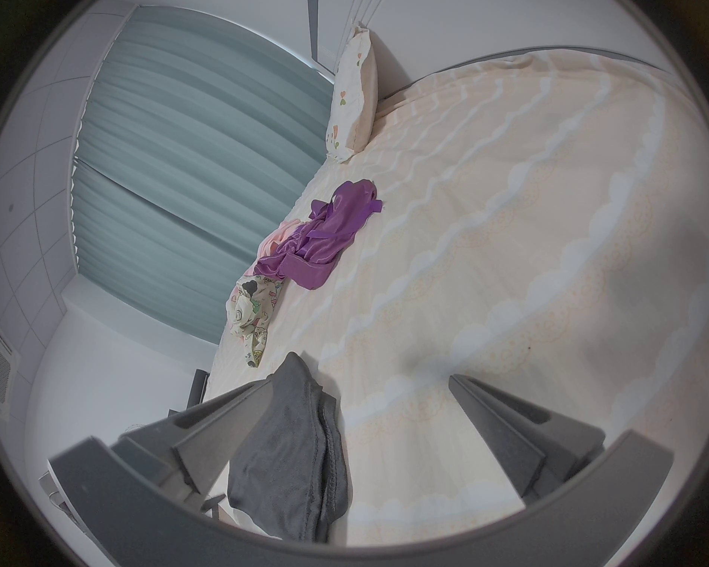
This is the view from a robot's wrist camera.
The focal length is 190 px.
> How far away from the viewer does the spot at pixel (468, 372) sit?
The spot at pixel (468, 372) sits about 9.5cm away.
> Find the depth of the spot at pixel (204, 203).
Approximately 130.0cm.
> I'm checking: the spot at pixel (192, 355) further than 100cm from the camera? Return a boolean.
true
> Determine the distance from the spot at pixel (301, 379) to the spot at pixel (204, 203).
I get 180.3cm.
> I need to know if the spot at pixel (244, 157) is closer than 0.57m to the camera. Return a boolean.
false
